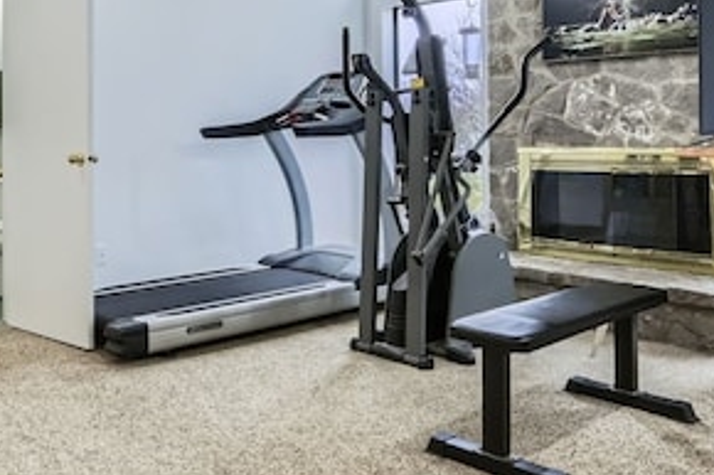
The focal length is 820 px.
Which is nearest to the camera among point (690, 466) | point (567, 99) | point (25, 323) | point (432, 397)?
point (690, 466)

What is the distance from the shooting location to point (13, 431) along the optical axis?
9.11 feet

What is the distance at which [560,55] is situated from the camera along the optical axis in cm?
495

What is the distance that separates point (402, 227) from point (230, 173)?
1.51 meters

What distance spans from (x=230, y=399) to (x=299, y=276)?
1.64m

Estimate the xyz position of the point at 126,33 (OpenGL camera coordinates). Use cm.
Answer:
(-134, 119, -452)

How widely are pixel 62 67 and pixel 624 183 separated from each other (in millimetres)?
3063

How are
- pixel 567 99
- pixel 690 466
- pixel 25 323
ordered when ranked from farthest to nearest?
pixel 567 99 > pixel 25 323 > pixel 690 466

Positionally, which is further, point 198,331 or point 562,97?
point 562,97

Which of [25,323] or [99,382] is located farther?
[25,323]

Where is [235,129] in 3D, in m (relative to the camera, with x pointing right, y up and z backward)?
(-0.73, 0.64, -4.75)

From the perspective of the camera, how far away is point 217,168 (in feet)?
16.8

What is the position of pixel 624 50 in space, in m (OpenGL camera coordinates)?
(1.44, 1.05, -4.72)

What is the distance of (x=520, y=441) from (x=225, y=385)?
3.93 ft

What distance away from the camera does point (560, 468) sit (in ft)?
8.86

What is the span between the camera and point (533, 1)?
507 cm

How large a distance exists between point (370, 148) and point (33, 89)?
1.77m

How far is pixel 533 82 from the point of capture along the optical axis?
202 inches

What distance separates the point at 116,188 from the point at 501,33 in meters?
2.56

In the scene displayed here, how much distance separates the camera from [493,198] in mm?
5355

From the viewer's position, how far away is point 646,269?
4644 millimetres

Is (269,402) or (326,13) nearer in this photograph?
(269,402)

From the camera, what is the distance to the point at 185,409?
122 inches
